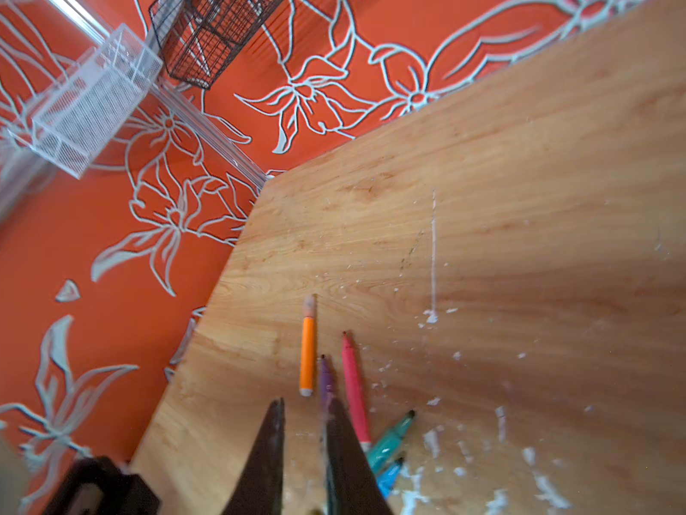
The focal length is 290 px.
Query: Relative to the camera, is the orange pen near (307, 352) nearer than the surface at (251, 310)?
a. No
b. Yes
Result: b
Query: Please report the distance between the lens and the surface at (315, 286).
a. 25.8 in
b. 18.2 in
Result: b
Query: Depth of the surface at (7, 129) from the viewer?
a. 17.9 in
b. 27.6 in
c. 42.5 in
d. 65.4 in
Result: a
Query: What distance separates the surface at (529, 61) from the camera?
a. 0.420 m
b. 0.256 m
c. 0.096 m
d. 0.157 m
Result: a
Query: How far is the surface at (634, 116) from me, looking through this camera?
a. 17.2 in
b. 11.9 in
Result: b
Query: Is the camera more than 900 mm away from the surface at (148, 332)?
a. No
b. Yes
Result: a
